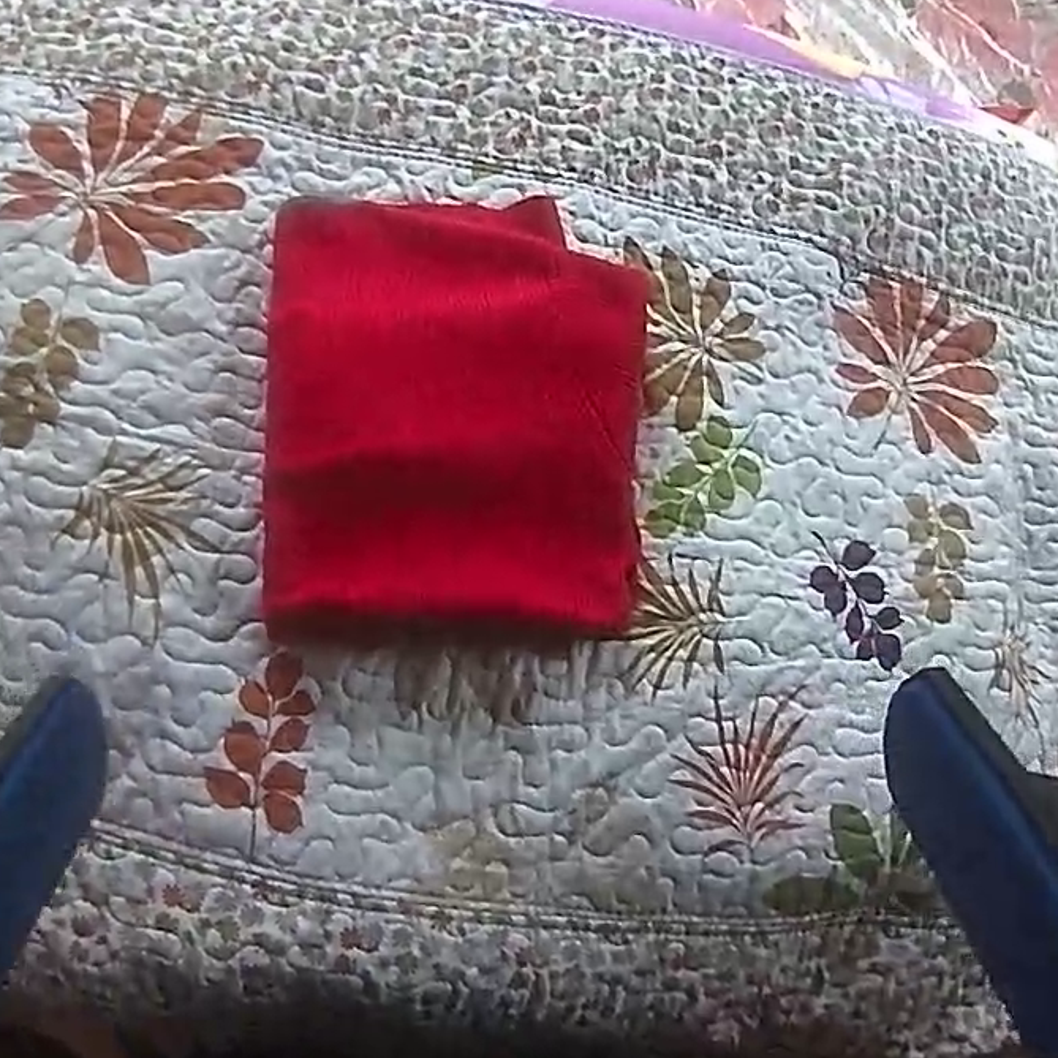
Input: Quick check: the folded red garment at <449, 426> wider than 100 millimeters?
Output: Yes.
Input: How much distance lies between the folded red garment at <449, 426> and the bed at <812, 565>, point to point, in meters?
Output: 0.256
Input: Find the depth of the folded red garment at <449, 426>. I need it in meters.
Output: 0.574
